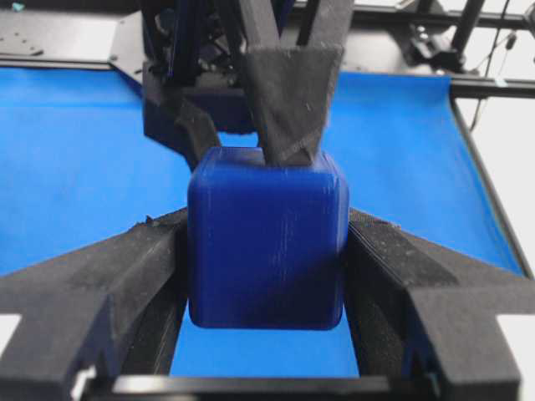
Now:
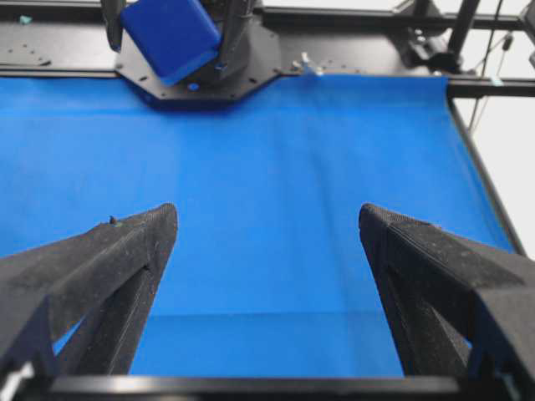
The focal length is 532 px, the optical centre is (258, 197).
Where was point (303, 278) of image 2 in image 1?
hidden
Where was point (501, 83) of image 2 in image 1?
[505, 84]
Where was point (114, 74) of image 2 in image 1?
[108, 66]
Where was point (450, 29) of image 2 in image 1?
[453, 27]
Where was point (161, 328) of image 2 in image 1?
hidden
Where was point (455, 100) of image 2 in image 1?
[457, 100]
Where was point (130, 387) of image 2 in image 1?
on the gripper
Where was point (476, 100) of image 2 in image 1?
[479, 100]
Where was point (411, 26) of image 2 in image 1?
[414, 22]
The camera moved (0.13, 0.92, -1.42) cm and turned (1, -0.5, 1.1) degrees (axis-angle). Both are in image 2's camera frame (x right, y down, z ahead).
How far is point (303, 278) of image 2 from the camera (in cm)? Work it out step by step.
Match in image 1: hidden, so can't triangulate
Depth by eye ~ 46.8 cm
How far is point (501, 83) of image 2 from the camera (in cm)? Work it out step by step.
Match in image 1: (505, 84)
Lens distortion: small
Corrected for the turn = (505, 84) rotated by (-1, 0.5, -1.1) degrees = (508, 88)
Disparity in x = 508 - 501 = 7 px, too small to triangulate
Depth by eye ~ 67.2 cm
